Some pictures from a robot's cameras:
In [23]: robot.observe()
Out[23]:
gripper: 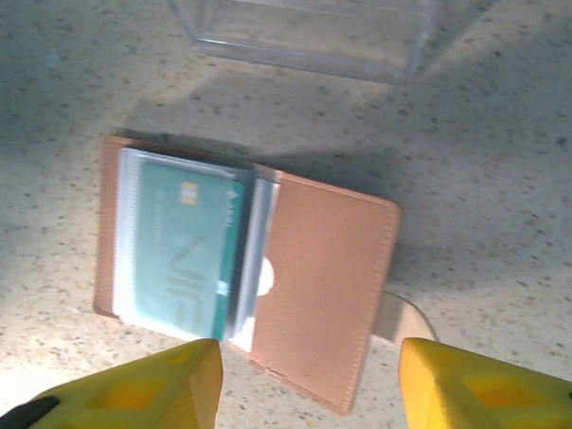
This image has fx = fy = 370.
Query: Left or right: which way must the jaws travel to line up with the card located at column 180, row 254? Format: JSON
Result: {"value": "left"}
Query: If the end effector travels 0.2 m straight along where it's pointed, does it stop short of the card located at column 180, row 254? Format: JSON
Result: {"value": false}
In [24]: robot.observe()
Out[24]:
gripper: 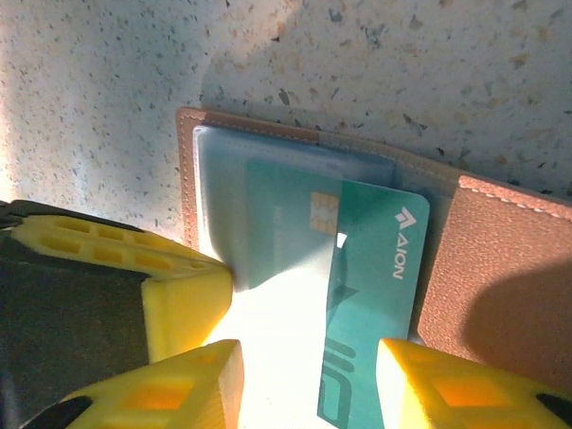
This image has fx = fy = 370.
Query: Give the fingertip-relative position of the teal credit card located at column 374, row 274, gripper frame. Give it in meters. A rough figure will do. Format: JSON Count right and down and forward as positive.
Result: {"right_m": 0.02, "down_m": -0.02, "forward_m": 0.01}
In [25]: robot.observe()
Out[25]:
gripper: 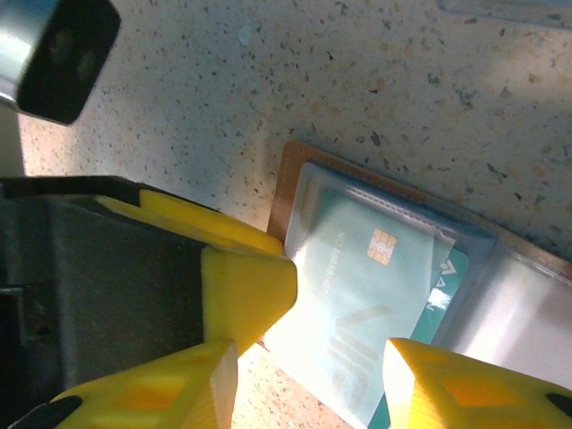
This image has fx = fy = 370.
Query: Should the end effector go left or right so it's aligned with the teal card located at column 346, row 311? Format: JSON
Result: {"value": "right"}
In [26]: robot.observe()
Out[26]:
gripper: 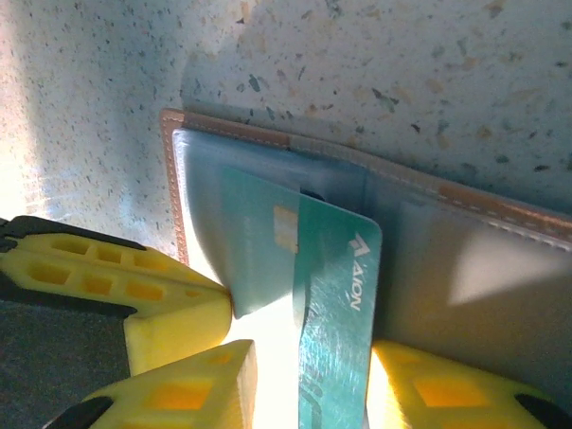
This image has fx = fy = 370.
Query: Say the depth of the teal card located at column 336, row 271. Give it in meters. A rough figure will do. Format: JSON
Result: {"value_m": 0.08}
